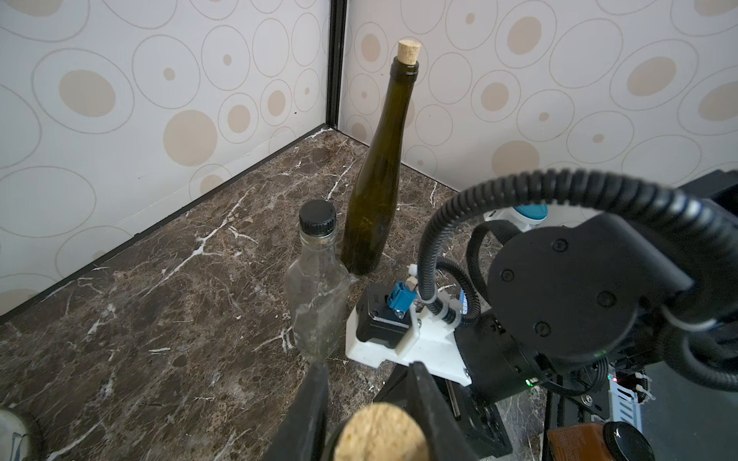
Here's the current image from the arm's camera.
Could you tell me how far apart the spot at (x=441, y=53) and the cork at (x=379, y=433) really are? approx. 707 millimetres
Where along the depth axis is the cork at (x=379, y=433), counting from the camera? approx. 64 millimetres
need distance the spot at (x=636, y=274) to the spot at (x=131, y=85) approx. 592 millimetres
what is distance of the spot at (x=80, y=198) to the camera approx. 399 millimetres
